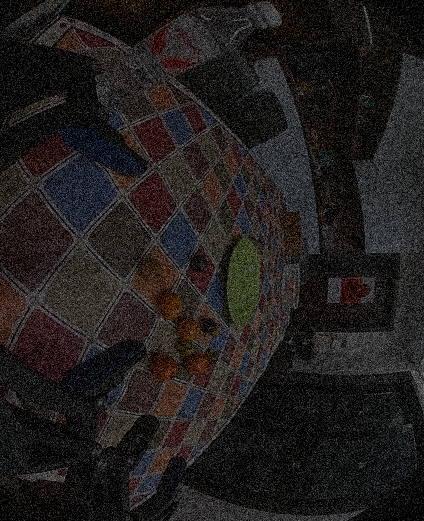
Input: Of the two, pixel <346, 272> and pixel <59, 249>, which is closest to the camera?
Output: pixel <59, 249>
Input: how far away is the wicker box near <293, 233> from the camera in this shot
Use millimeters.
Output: about 1058 mm
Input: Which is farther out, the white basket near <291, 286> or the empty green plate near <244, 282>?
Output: the white basket
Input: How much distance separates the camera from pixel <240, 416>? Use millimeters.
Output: about 1336 mm
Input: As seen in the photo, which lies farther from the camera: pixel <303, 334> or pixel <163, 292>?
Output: pixel <303, 334>
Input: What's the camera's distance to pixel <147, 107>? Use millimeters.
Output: about 242 mm
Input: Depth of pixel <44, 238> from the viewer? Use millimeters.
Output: about 144 mm
